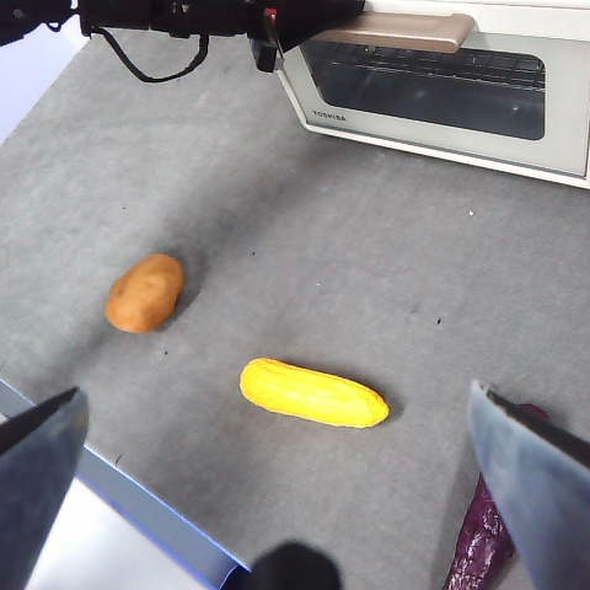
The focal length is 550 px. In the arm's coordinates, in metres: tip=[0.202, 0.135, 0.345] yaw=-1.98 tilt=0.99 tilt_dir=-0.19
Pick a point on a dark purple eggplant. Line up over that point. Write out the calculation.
Dark purple eggplant: pixel (486, 547)
Spot straight below the gripper: (427, 577)
Offset right in the image ≈ 0.043 m
Offset up in the image ≈ 0.013 m
Image right, in the arm's axes = (cos(yaw), sin(yaw)) = (cos(-1.98), sin(-1.98)) = (-0.398, -0.917)
Image up, in the arm's axes = (-sin(yaw), cos(yaw)) = (0.917, -0.398)
Move = offset right * image right + offset up * image up = 0.043 * (-0.398, -0.917) + 0.013 * (0.917, -0.398) = (-0.005, -0.045) m
New position = tip + move = (0.202, 0.135) + (-0.005, -0.045) = (0.197, 0.090) m
Distance to move = sqrt((-0.005)^2 + (-0.045)^2) = 0.045 m
Lined up before moving (within 0.02 m)? 0.045 >= 0.02, so no
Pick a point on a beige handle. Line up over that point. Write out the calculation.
Beige handle: pixel (384, 30)
Spot straight below the gripper: (427, 577)
Offset right in the image ≈ 0.032 m (measured parallel to the ground, though from here the point appears left of the landing spot)
Offset up in the image ≈ 0.334 m
Image right, in the arm's axes = (cos(yaw), sin(yaw)) = (cos(-1.98), sin(-1.98)) = (-0.398, -0.917)
Image up, in the arm's axes = (-sin(yaw), cos(yaw)) = (0.917, -0.398)
Move = offset right * image right + offset up * image up = 0.032 * (-0.398, -0.917) + 0.334 * (0.917, -0.398) = (0.294, -0.162) m
New position = tip + move = (0.202, 0.135) + (0.294, -0.162) = (0.496, -0.027) m
Distance to move = sqrt(0.294^2 + (-0.162)^2) = 0.336 m
Lined up before moving (within 0.02 m)? 0.336 >= 0.02, so no
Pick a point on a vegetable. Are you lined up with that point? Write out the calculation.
Vegetable: pixel (283, 387)
Spot straight below the gripper: (427, 577)
Offset right in the image ≈ -0.098 m
Offset up in the image ≈ 0.140 m
Image right, in the arm's axes = (cos(yaw), sin(yaw)) = (cos(-1.98), sin(-1.98)) = (-0.398, -0.917)
Image up, in the arm's axes = (-sin(yaw), cos(yaw)) = (0.917, -0.398)
Move = offset right * image right + offset up * image up = -0.098 * (-0.398, -0.917) + 0.140 * (0.917, -0.398) = (0.167, 0.034) m
New position = tip + move = (0.202, 0.135) + (0.167, 0.034) = (0.369, 0.169) m
Distance to move = sqrt(0.167^2 + 0.034^2) = 0.170 m
Lined up (within 0.02 m)? 0.170 >= 0.02, so no
